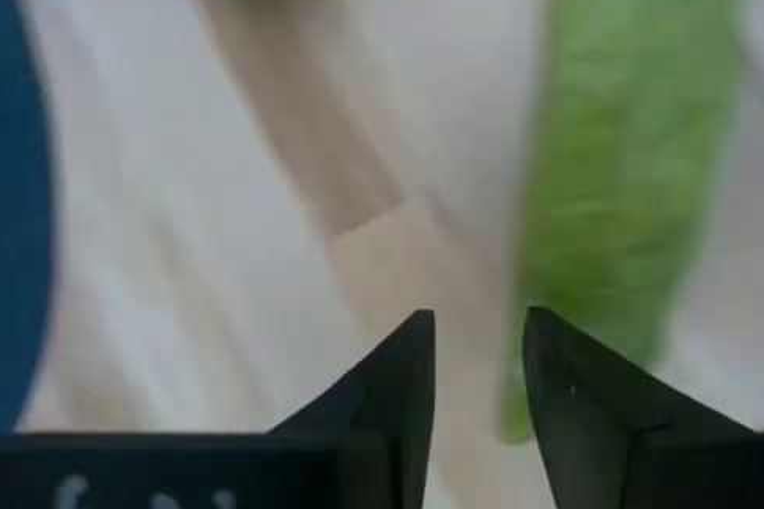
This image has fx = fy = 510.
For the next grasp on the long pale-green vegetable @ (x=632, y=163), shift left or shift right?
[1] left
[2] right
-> 2
